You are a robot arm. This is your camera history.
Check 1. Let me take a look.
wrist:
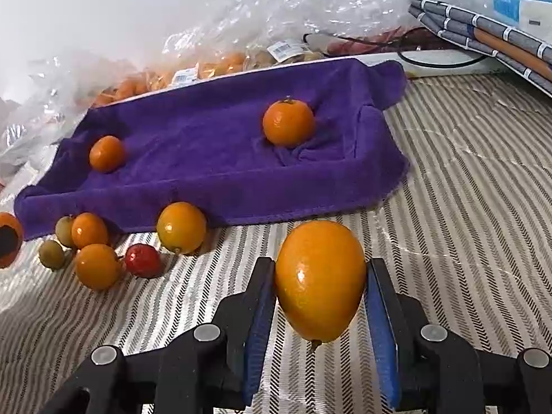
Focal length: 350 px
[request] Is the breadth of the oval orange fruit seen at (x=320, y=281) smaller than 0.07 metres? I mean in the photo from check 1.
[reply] Yep.
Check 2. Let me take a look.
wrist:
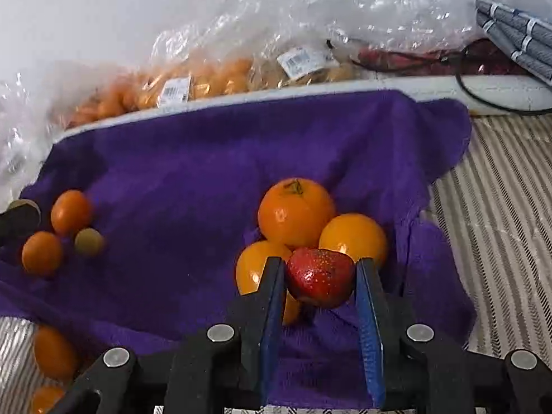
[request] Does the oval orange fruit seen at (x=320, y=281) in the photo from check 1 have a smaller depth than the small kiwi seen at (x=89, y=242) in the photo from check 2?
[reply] Yep.
